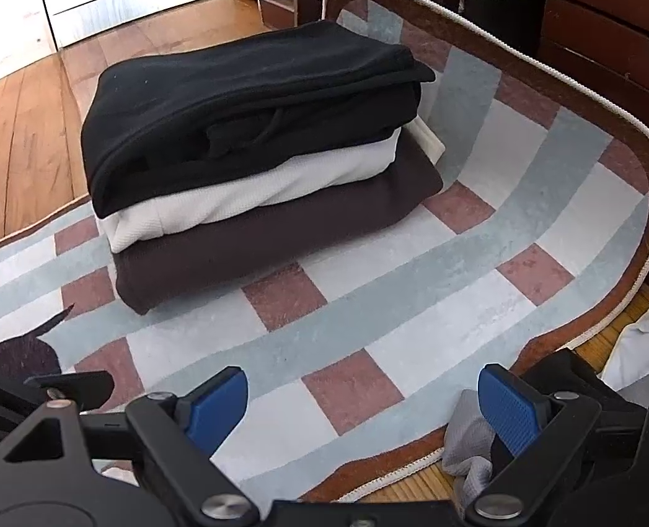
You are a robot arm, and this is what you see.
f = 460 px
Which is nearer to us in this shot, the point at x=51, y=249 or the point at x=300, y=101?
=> The point at x=300, y=101
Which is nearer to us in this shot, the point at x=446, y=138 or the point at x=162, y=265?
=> The point at x=162, y=265
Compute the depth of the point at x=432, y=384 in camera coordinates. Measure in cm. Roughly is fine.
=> Approx. 40 cm
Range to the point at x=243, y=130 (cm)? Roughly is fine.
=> Approx. 37 cm
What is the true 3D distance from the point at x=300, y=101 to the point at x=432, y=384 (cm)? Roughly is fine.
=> Approx. 27 cm
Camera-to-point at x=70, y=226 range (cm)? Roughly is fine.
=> Approx. 58 cm
